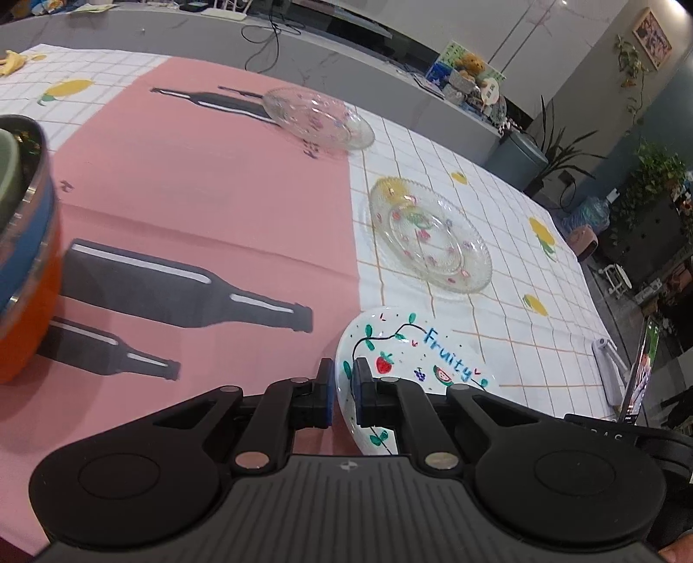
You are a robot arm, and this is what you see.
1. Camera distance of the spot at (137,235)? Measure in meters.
0.177
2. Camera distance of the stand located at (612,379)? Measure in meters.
0.338
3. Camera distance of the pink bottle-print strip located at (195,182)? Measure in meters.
0.224
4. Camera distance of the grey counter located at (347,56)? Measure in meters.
1.098
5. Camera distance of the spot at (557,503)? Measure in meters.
0.039
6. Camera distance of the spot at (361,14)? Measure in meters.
1.107
